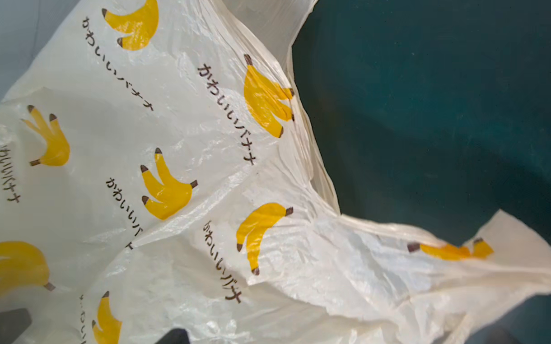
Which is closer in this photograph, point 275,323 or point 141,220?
point 275,323

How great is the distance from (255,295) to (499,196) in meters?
0.180

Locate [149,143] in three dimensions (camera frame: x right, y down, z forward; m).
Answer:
(-0.100, -0.022, 0.275)

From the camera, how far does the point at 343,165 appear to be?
9.59 inches

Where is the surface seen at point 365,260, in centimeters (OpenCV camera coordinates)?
(5.1, 4.6, 16.3)

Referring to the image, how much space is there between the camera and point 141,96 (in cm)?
27.0

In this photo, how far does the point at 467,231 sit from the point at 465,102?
0.272 feet

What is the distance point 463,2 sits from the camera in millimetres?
192

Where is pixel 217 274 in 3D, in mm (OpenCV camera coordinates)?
(-41, 73, 243)

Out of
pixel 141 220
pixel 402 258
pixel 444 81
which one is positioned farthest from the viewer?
pixel 141 220

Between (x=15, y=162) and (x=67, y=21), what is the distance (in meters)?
0.123

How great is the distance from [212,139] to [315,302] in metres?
0.133

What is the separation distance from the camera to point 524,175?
0.540 feet

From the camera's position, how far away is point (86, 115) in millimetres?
300

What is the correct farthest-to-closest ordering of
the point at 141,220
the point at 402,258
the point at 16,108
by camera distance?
the point at 16,108
the point at 141,220
the point at 402,258

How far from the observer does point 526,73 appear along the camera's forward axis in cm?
16.6

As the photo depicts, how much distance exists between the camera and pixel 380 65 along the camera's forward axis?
228 mm

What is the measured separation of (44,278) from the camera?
306 mm

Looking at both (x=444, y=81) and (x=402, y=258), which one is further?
(x=444, y=81)

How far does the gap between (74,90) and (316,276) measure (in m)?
0.258

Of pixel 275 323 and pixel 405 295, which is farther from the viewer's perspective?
pixel 275 323

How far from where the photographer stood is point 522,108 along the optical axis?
16.7 cm

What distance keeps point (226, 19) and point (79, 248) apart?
0.228m
